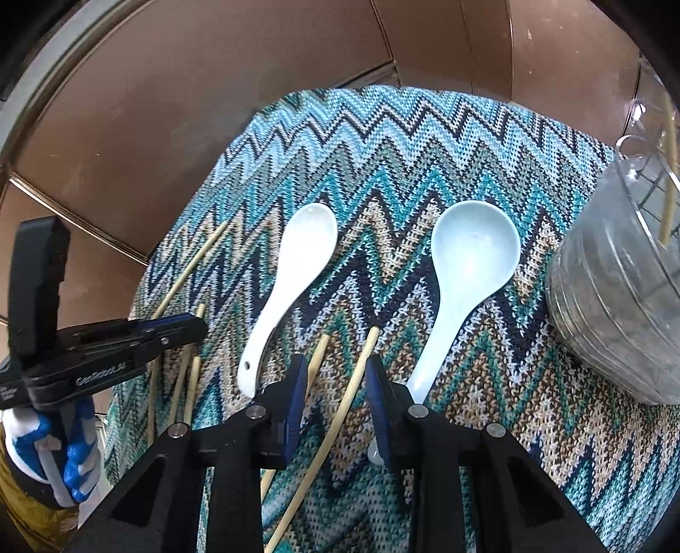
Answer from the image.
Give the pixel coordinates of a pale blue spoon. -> x=463, y=272
